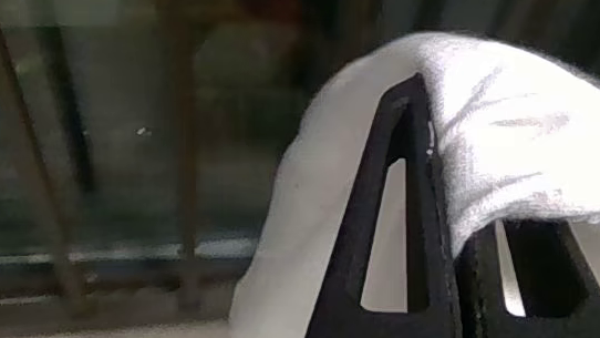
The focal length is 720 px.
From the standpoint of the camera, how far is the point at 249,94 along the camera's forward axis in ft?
2.092

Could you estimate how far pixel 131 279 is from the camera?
908mm

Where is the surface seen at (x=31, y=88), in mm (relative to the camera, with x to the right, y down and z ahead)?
(-221, -68, 616)

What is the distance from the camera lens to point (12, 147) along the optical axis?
68.4 centimetres

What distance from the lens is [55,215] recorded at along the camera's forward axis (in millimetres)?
789

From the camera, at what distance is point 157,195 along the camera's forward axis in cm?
77.7

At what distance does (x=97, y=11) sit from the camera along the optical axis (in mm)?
547

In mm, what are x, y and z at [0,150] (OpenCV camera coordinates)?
(-272, -18, 687)

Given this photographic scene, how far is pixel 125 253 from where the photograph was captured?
865mm

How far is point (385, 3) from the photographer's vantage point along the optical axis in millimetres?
554

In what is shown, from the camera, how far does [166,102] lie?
643 mm

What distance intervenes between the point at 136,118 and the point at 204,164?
9.5 cm

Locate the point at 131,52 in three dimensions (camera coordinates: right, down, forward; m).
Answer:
(-0.134, -0.094, 0.588)

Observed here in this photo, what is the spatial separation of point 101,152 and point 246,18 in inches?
8.79
